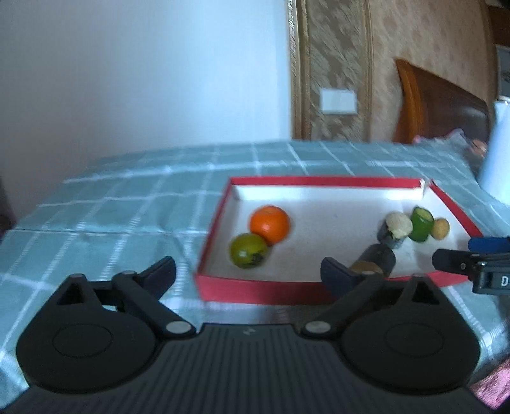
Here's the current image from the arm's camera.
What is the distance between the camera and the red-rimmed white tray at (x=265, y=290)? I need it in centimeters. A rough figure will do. 17 centimeters or so.
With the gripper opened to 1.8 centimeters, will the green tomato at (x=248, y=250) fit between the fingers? No
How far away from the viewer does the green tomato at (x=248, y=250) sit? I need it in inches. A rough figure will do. The depth is 8 inches.
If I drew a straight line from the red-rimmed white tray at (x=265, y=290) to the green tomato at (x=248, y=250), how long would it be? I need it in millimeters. 44 millimeters or so.
